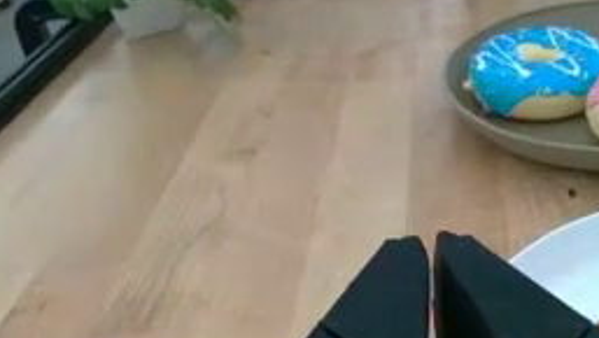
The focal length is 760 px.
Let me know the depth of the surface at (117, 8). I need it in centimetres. The depth is 62.5 cm.
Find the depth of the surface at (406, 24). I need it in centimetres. Roughly 58.6 cm.
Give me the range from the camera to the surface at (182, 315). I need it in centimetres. 34.5 cm or so.
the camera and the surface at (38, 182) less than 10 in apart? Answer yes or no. No
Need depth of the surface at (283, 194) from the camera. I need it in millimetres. Around 413 mm.
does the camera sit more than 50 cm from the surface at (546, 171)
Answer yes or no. No
